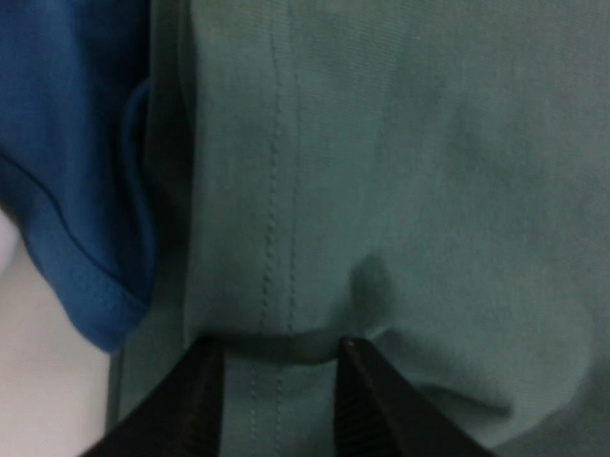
Operator: depth from camera for the blue garment
(Unit: mm)
Answer "None" if you can't see it.
Robot: 116mm
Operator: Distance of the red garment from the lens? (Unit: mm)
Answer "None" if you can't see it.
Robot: None
Operator: Measured from the camera, is the spot at (284, 263) farther than the spot at (101, 388)?
Robot: No
